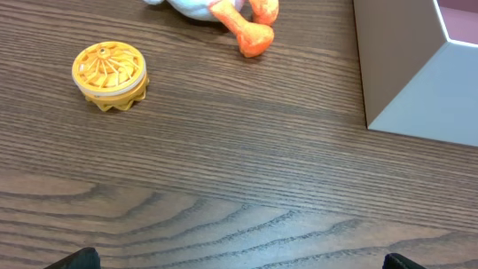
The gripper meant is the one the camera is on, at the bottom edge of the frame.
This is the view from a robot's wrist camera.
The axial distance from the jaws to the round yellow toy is 14 cm.
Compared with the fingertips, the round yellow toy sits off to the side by 9 cm to the left.
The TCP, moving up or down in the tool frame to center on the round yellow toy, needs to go 4 cm up.
